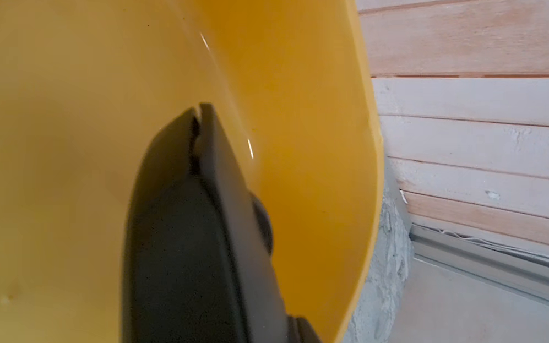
camera to the spot at (537, 201) longer than camera to the spot at (42, 205)? (Y/N)
Y.

Using depth, how far is the spot at (547, 321) from the spot at (331, 288)?
41.6 cm.

Is the gap between the camera and the spot at (86, 249) smaller than 22 cm? (Y/N)
Y.

I need to know which is nearer the camera, the spot at (547, 321) or the spot at (331, 288).
The spot at (331, 288).

How far is the spot at (262, 13) to the spot at (347, 93)?
4.1 cm.

The spot at (347, 93) — depth?
13.6 cm.

Estimate depth: the spot at (262, 13).
12.9 cm.

distance from the spot at (86, 249) to the spot at (537, 201)?
40.7 cm.

